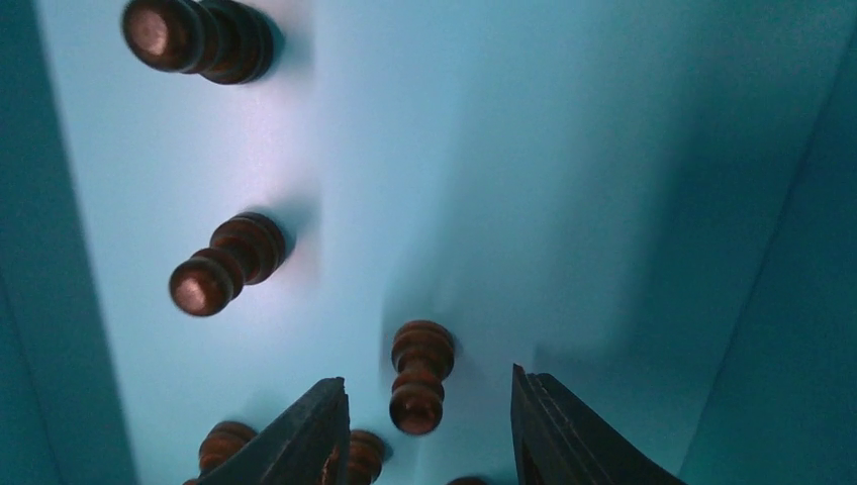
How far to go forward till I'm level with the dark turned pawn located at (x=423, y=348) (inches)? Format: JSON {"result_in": 0.4}
